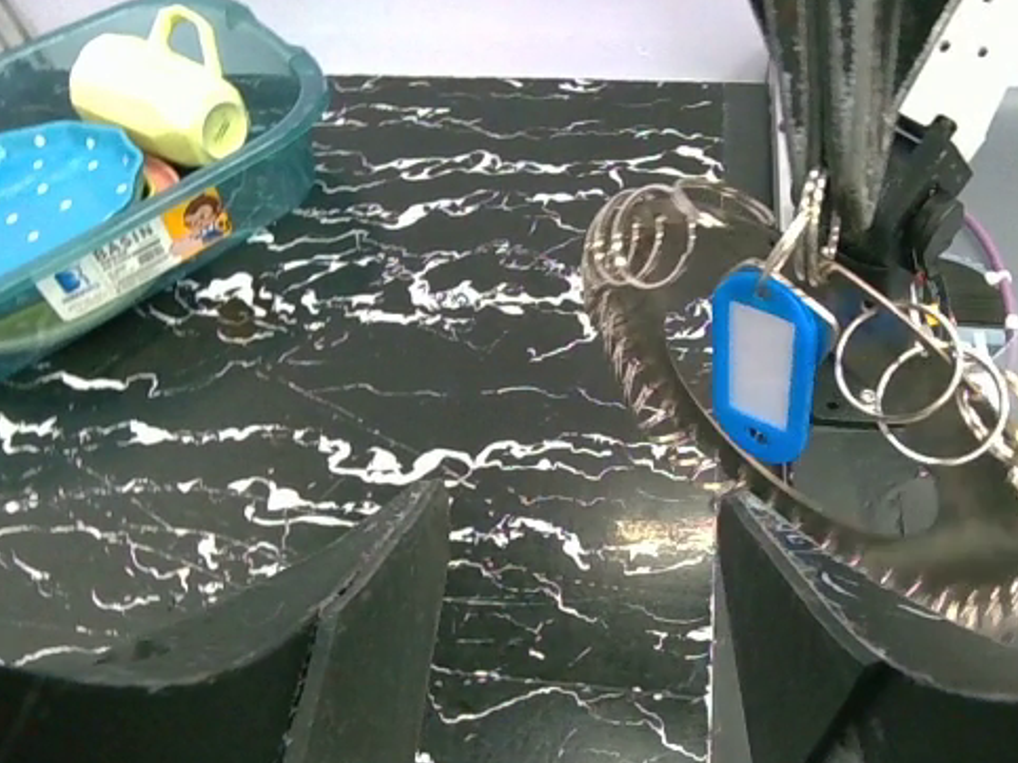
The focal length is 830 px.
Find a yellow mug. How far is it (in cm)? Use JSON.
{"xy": [169, 102], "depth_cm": 60.2}
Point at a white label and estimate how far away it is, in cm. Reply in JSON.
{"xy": [110, 272], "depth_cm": 53.2}
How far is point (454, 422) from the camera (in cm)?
51.0
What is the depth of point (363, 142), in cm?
67.3
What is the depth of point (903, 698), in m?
0.063
